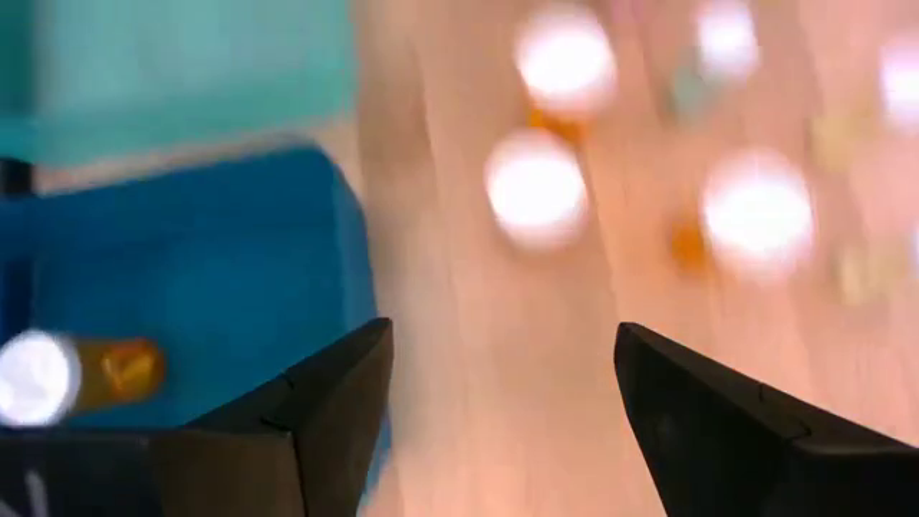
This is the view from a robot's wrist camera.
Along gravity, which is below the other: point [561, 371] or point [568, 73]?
point [561, 371]
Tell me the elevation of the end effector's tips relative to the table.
16.8 cm
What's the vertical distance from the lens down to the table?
28.0 cm
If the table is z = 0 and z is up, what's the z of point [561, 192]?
6.4 cm
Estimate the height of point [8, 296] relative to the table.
1.7 cm
